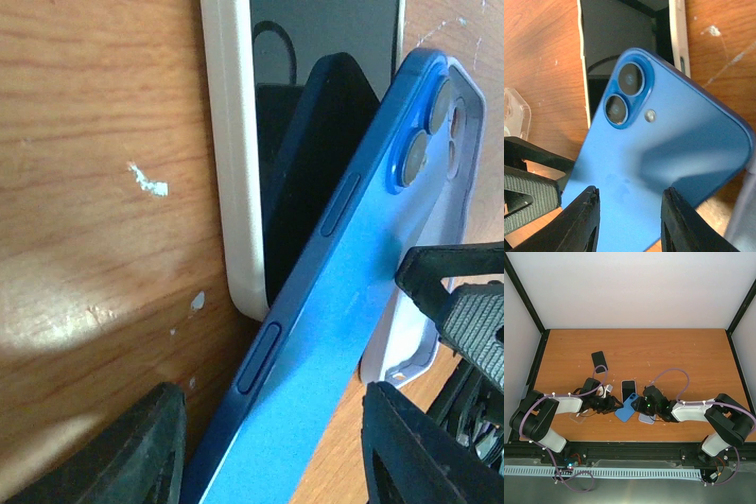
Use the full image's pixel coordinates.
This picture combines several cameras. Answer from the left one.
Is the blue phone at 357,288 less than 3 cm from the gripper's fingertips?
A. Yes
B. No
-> B.
